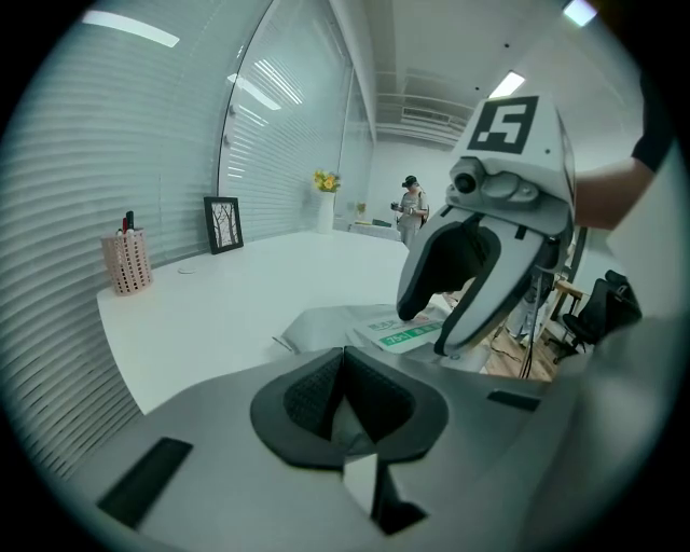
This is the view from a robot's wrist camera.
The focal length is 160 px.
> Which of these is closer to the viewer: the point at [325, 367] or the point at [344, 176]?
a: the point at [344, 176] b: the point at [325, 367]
b: the point at [325, 367]
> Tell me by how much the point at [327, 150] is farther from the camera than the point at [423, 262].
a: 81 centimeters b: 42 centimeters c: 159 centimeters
a: 81 centimeters
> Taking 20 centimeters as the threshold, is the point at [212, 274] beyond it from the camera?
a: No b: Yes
b: Yes
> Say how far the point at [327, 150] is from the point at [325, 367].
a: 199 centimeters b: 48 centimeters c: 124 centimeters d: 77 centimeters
c: 124 centimeters
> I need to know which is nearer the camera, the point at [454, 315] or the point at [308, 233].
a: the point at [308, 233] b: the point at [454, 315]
b: the point at [454, 315]
